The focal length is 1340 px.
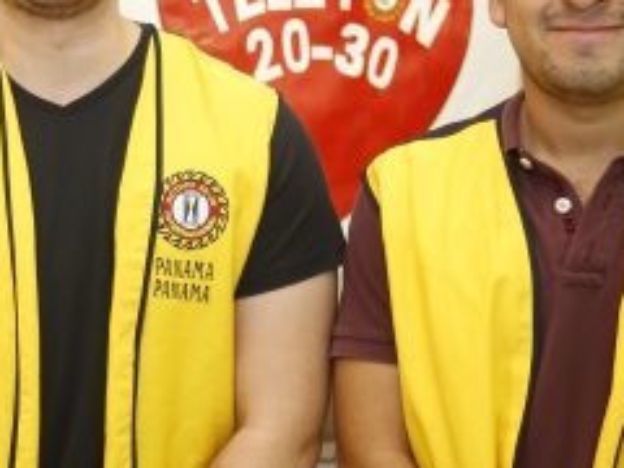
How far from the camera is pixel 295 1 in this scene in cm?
328

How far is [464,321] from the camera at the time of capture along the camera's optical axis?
160 centimetres

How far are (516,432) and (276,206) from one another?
388mm

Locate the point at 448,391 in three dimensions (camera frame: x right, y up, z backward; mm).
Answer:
(153, -182, -1614)

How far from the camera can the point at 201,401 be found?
166 centimetres

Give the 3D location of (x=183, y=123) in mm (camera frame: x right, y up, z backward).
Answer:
(-159, 137, -1670)

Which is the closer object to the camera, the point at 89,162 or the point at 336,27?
the point at 89,162

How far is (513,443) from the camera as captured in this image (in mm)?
1606

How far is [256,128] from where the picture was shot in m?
1.70

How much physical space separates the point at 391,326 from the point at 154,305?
0.28 meters

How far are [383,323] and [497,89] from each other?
2113mm

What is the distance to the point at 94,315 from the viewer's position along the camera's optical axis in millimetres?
1604

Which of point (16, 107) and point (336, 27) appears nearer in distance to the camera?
point (16, 107)

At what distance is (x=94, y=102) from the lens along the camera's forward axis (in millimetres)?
1651

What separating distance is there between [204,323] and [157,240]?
0.12m

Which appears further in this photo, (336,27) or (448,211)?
(336,27)

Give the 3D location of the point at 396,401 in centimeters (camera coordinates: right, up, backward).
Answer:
(10, -20, -166)

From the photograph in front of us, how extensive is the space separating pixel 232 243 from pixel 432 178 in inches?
9.9

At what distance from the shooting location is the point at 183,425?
165 centimetres

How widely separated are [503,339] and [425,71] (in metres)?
1.98

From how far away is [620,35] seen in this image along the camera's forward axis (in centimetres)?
163
